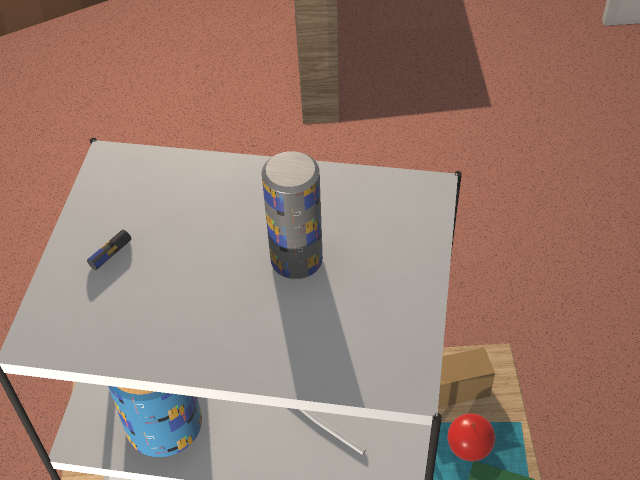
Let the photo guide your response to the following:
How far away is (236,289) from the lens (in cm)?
94.6

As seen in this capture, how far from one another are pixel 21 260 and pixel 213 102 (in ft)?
2.816

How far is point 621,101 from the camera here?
3195 millimetres

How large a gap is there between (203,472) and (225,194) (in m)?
0.304

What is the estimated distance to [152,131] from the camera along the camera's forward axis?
3.158 metres

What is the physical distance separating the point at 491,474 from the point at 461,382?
149 millimetres

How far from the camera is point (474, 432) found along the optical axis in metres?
1.447

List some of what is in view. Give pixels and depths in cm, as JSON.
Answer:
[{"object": "can", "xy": [293, 214], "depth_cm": 87.3}]

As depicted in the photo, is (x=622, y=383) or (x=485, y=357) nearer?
(x=485, y=357)

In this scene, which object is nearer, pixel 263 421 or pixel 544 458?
pixel 263 421

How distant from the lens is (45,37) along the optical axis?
3.498 metres

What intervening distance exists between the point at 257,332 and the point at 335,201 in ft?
0.607

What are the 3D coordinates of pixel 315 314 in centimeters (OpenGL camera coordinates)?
(-0.4, -7.2, -92.4)

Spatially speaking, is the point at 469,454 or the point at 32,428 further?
the point at 469,454

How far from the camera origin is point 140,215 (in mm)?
1013

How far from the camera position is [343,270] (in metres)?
0.958

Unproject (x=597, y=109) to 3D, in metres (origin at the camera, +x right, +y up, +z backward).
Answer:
(0.927, 0.436, -3.172)

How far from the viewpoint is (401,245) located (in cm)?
97.7
